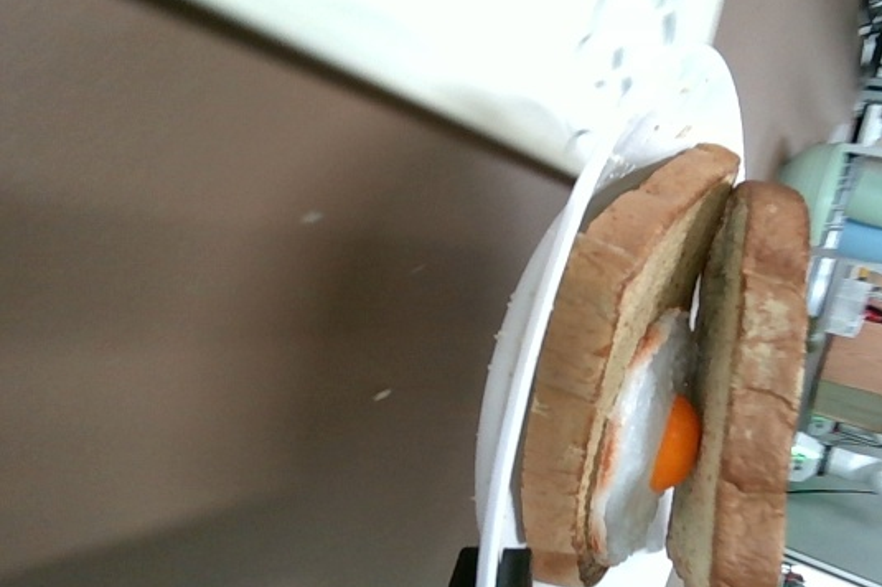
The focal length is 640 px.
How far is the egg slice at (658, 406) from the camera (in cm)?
18.6
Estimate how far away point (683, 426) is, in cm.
18.9
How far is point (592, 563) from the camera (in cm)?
18.3
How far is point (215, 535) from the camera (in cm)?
17.2
